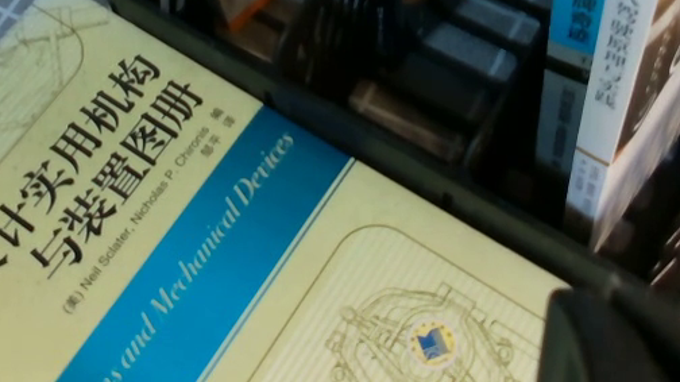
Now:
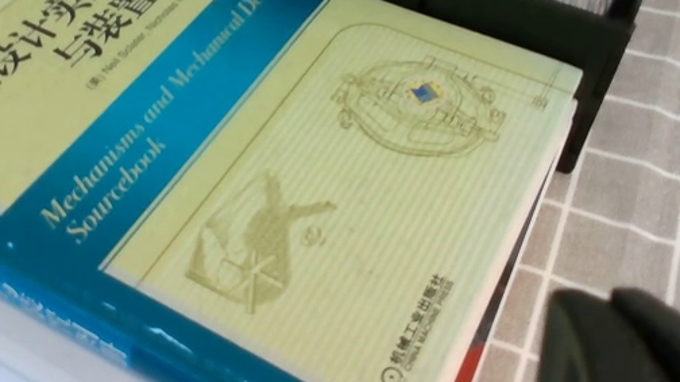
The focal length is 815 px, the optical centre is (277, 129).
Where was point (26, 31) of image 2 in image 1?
[3, 221]
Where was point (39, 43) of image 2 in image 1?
[16, 241]
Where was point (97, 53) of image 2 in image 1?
[77, 258]
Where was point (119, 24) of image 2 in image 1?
[102, 214]
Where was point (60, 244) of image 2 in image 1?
out of view
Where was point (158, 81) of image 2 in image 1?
[139, 305]
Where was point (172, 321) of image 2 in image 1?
out of view
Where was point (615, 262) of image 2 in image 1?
out of view
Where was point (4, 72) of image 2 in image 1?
out of view
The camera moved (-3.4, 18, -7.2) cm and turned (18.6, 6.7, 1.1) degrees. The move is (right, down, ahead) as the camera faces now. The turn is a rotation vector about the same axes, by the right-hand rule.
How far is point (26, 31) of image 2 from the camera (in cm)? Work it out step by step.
Same point in image 1: (3, 221)
Lens distortion: small
Corrected for the turn = (3, 221) rotated by (-18.6, -6.7, -1.1) degrees = (-138, 530)
Disparity in y = 530 - 31 = 499 px
Pixels from centre = 530 - 129 = 401 px
Depth = (focal length * move down - pixels from centre * move ahead) / disparity = (815 * 18 - 401 * (-7.2)) / 499 = (14670 - (-2887.2)) / 499 = 17557.2 / 499 = 35.2 cm
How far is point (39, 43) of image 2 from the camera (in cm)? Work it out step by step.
Same point in image 1: (16, 241)
Lens distortion: small
Corrected for the turn = (16, 241) rotated by (-18.6, -6.7, -1.1) degrees = (-125, 555)
Disparity in y = 555 - 43 = 512 px
Pixels from centre = 555 - 129 = 426 px
Depth = (focal length * move down - pixels from centre * move ahead) / disparity = (815 * 18 - 426 * (-7.2)) / 512 = (14670 - (-3067.2)) / 512 = 17737.2 / 512 = 34.6 cm
